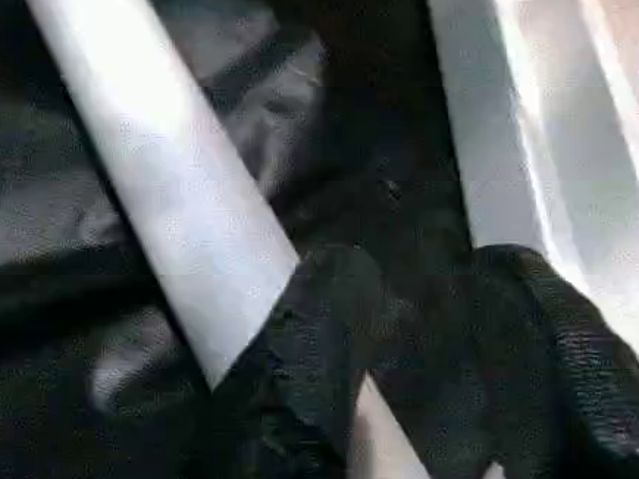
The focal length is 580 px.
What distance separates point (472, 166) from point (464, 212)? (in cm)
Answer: 1.7 centimetres
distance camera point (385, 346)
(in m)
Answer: 0.172 metres
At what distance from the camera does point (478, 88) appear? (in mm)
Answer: 211 millimetres
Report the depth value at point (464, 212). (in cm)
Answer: 20.7 centimetres
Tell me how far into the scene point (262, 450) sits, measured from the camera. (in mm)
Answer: 68 millimetres
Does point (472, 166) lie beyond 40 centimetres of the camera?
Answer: no
